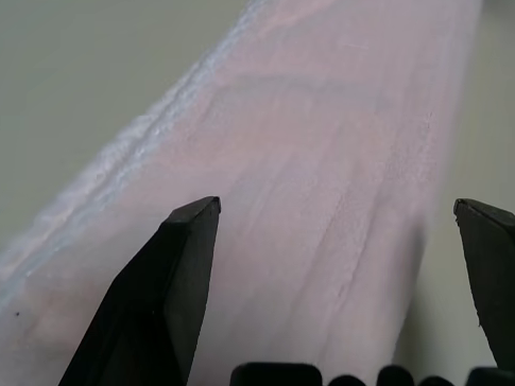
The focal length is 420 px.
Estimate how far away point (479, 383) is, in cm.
6.1
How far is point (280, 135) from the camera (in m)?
0.176
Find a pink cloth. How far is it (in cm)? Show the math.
Location: (313, 121)
Edges: (150, 112), (394, 345)
Size in pixels = sqrt((394 - 150)^2 + (345 - 112)^2) = 337 px
Real size ≈ 13.2 cm
Depth = focal length * real size / size in pixels = 420 * 13.2 / 337 = 16.5 cm
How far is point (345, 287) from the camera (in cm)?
14.5
